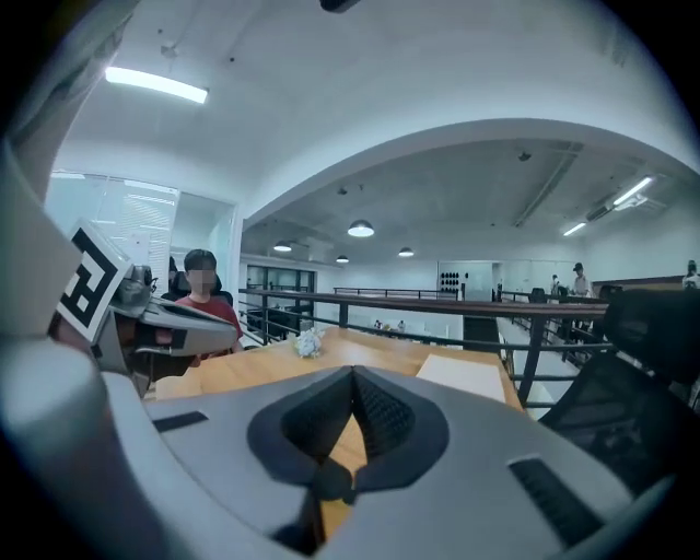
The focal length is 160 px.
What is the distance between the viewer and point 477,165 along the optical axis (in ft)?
6.844

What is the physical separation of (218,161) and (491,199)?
536.7 centimetres

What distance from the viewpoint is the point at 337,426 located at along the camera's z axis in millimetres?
81

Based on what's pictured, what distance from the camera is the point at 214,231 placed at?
8.414ft

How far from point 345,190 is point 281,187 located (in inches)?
67.27

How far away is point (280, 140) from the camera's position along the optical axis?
75.85 inches

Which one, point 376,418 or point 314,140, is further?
point 314,140

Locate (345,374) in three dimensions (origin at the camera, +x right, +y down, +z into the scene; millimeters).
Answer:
(-5, 57, 96)

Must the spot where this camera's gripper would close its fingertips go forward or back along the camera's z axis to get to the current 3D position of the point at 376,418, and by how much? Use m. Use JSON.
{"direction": "back", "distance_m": 0.030}

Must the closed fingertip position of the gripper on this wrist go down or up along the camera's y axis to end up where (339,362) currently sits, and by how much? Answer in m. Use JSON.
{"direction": "down", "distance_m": 0.258}

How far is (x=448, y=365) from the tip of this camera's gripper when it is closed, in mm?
506

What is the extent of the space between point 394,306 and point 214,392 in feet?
3.165

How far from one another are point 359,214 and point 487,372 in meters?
4.498

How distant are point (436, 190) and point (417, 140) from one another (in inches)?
103.09

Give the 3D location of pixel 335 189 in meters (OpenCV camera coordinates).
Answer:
(-0.384, -2.027, 3.250)

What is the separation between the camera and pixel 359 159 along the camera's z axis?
1.210m

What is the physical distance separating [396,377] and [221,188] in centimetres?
314.9

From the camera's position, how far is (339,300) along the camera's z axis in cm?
126.3

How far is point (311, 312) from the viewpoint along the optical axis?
23.899 feet

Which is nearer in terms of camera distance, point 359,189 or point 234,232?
point 234,232

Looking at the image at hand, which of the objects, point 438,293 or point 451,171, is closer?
point 451,171

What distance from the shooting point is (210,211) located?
216.2cm

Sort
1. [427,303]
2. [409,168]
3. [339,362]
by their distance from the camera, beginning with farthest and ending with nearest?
[409,168] → [427,303] → [339,362]

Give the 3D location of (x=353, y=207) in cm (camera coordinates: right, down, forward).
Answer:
(1.8, -195.2, 396.4)

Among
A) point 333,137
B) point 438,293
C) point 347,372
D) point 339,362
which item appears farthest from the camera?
point 438,293

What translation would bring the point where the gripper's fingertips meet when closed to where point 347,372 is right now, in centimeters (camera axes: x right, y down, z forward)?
(0.3, 0.4, -0.8)

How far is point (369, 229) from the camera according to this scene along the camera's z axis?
10.033ft
